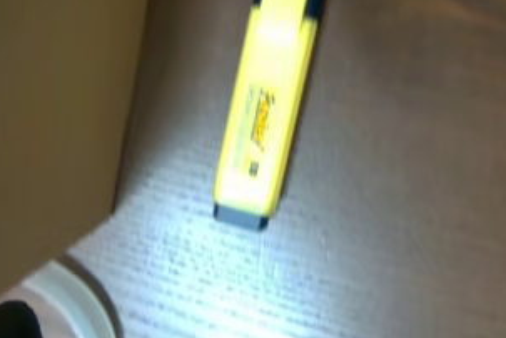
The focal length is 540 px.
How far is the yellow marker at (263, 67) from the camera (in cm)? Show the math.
Actual size: about 2.4 cm
Edges: (241, 62), (304, 76)
Apparent size = sqrt((304 - 241)^2 + (76 - 62)^2) = 65 px
Depth = focal length * actual size / apparent size = 540 * 2.4 / 65 = 19.9 cm
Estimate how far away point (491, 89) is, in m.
0.20
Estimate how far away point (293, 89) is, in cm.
19.8
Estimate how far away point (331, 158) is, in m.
0.21
